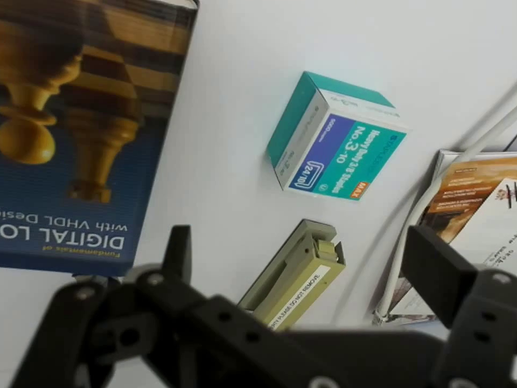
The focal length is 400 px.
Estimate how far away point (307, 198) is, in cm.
38.8
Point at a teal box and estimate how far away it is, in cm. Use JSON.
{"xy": [340, 132], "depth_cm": 26.8}
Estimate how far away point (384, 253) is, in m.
0.47
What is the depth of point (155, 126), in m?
0.27
